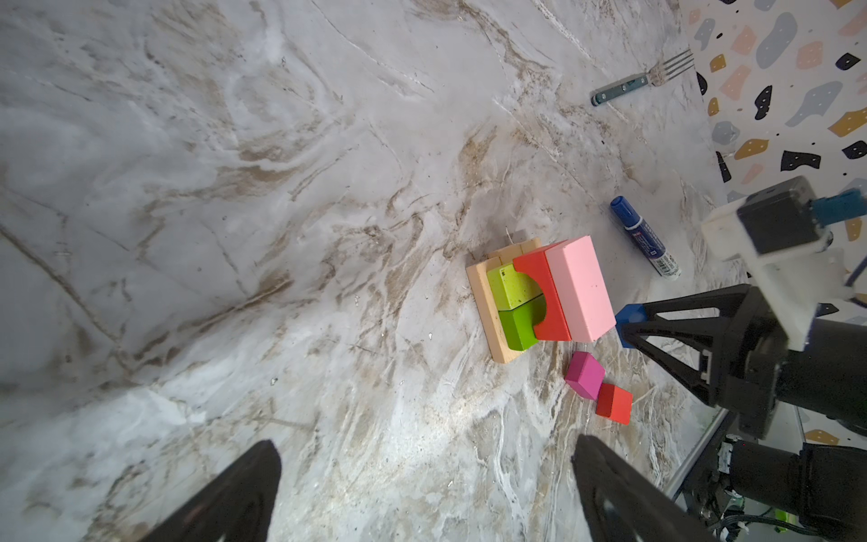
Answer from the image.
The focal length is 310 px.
Query: The gripper needs to line up with the red block at <615, 399>; what side-to-side move does that take? [m]
Result: The left-right offset of the red block at <615, 399> with respect to the end effector is 0.181 m right.
Query: The magenta cube — left of the gripper or not? Return a boolean.
Result: False
Query: How far must the jaws travel forward to reach the level of the red block at <615, 399>? [m]
Result: In the pointing direction, the distance still to close between the jaws and the red block at <615, 399> is 0.153 m.
Query: How much further along its pointing direction must the tool tip go to reach the level of the magenta cube? [m]
Result: Measured along the approach axis, the fingertips are short of the magenta cube by 0.150 m.
